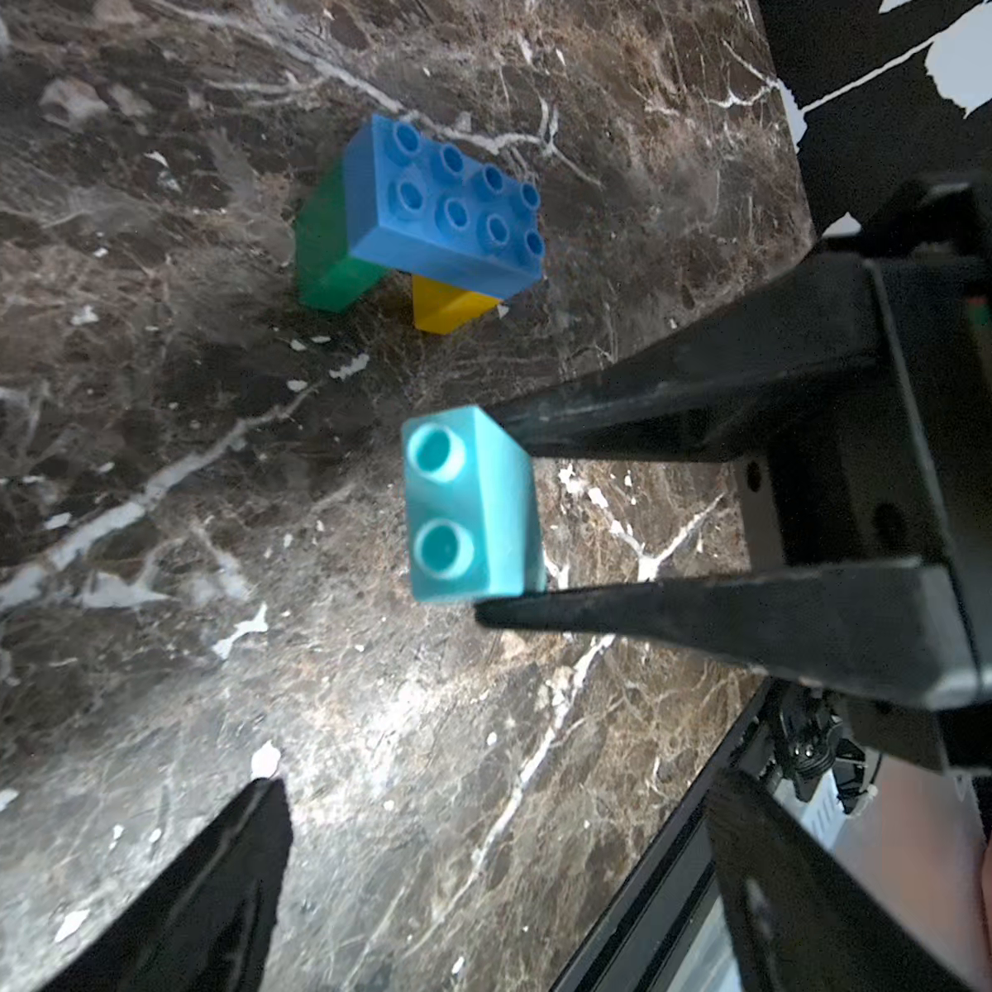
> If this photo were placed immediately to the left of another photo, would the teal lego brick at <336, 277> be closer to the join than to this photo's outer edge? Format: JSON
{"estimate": "no"}
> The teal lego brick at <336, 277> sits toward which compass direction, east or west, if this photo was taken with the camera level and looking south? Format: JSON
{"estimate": "east"}
